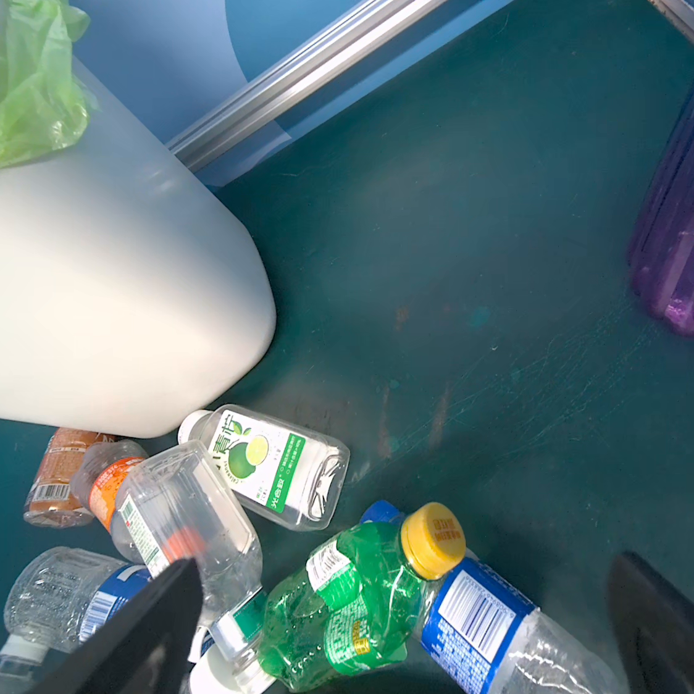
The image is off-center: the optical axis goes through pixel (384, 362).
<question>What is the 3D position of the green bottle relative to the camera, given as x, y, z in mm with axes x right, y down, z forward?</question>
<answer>[-27, 141, 235]</answer>
